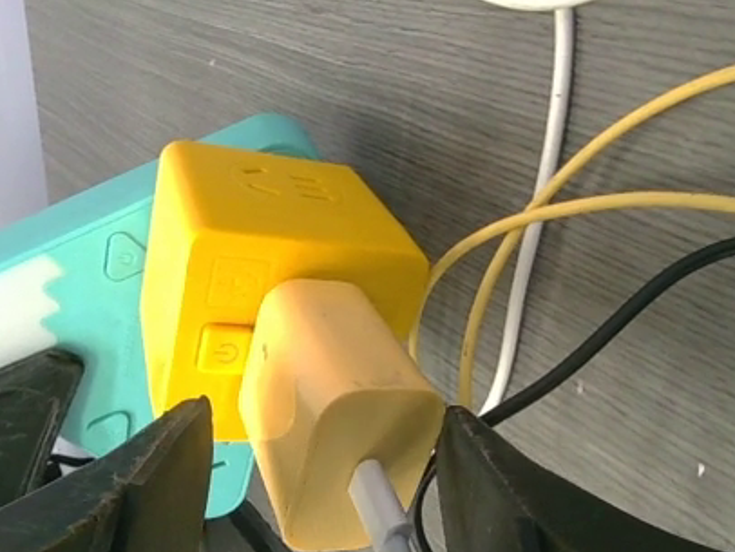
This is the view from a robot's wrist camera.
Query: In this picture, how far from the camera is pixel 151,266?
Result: It's about 7.3 inches away.
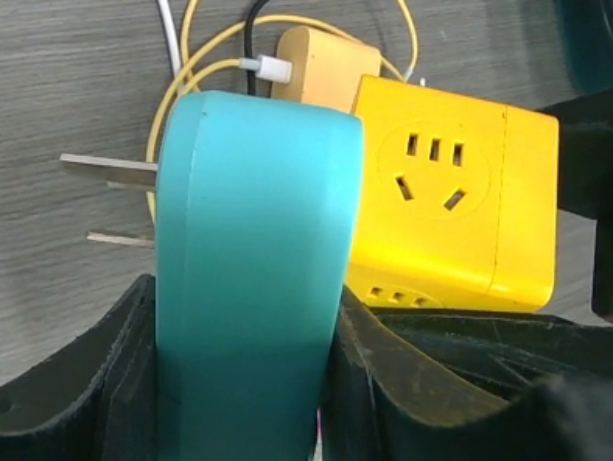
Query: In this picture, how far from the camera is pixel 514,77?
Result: It's about 14.6 inches away.
